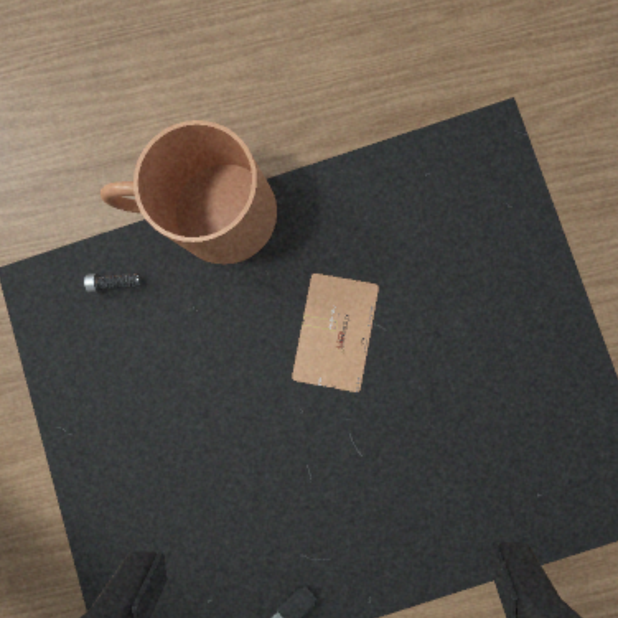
(1) Please report the distance between the lens and the card at (335,332).
1. 18.8 in 2. 11.1 in
Solution: 1. 18.8 in
(2) What distance separates the bolt at (109,282) from the camera?
1. 11.6 in 2. 19.3 in
Solution: 2. 19.3 in
(3) From the camera, how far is the mug at (200,191)?
1. 28.4 in 2. 19.6 in
Solution: 2. 19.6 in
(4) Estimate depth: the USB stick at (294,608).
1. 28.3 in 2. 17.7 in
Solution: 2. 17.7 in
(5) what is distance of pixel (310,182) to the camera
1. 9.9 in 2. 19.4 in 3. 38.0 in
Solution: 2. 19.4 in
(6) How far is pixel (239,126) from where the picture was taken?
1. 13.9 in 2. 19.9 in
Solution: 2. 19.9 in
